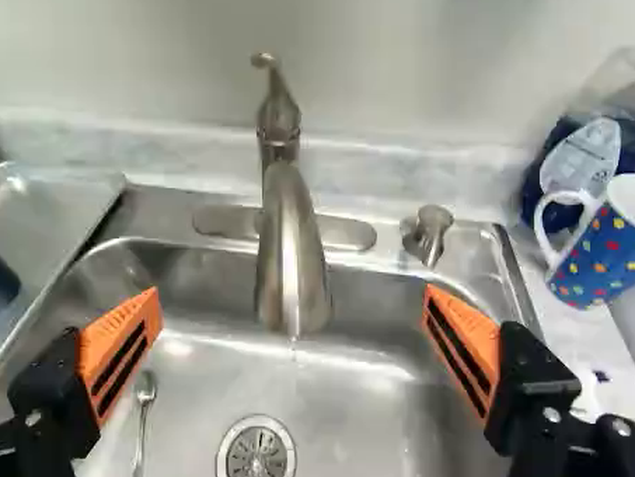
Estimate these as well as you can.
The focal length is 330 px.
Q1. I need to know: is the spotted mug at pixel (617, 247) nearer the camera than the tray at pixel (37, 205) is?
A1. yes

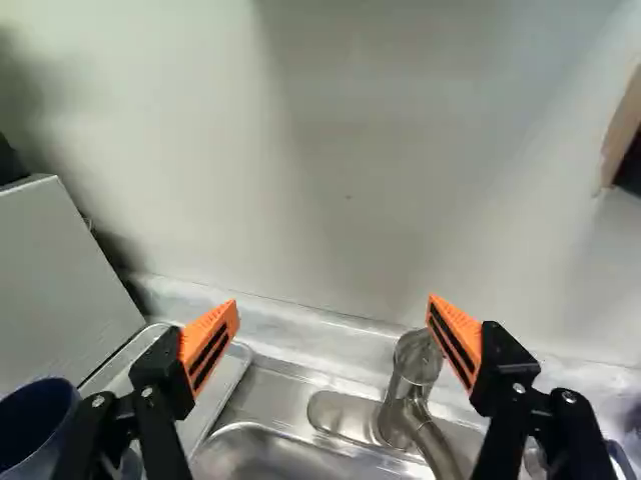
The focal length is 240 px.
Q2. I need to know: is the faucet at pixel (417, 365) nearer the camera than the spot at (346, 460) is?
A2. yes

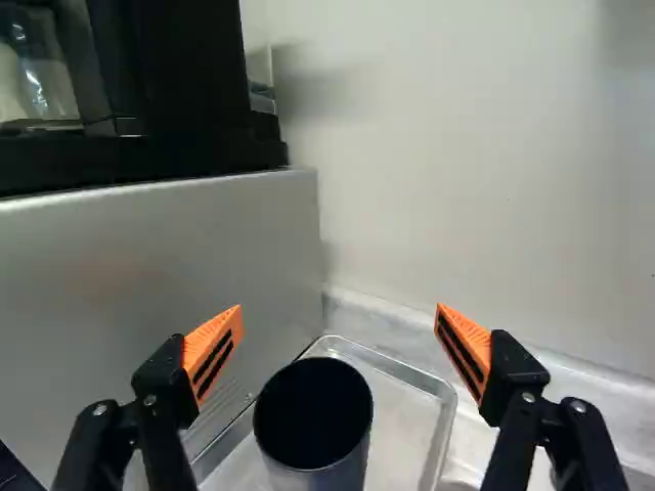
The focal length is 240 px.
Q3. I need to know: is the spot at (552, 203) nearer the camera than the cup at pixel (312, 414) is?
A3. no

